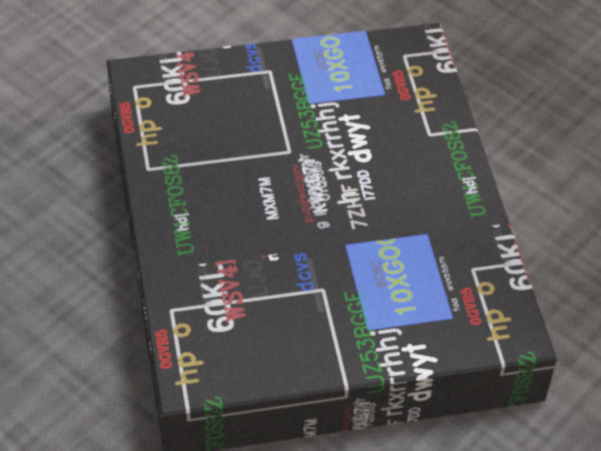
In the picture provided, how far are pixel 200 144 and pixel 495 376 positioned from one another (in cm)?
12.1

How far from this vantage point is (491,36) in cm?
55.5

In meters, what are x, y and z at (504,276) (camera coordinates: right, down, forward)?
(0.061, 0.015, 0.456)

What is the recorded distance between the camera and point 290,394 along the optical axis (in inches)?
16.87

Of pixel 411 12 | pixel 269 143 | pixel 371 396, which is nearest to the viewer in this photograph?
pixel 371 396

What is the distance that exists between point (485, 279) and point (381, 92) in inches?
3.19

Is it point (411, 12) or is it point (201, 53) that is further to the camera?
point (411, 12)

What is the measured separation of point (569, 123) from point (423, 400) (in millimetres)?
134

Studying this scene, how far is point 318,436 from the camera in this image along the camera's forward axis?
0.448 meters

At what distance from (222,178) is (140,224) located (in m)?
0.031

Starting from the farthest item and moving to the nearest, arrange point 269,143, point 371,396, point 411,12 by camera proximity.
point 411,12
point 269,143
point 371,396

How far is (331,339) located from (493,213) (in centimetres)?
7.0

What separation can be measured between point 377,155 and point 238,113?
0.156ft

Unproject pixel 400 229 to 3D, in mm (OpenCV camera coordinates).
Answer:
(31, 1, 466)

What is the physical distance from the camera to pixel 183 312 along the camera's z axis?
0.445m

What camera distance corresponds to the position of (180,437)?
1.423 feet

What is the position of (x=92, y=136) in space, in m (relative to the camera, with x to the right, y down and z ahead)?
(-0.071, -0.030, 0.519)

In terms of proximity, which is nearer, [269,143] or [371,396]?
[371,396]

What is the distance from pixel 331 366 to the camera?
434 mm

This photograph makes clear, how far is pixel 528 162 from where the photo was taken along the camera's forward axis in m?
0.517

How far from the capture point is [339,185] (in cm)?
47.7

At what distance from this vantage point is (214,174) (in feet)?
1.569

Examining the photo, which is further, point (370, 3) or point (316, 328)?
point (370, 3)
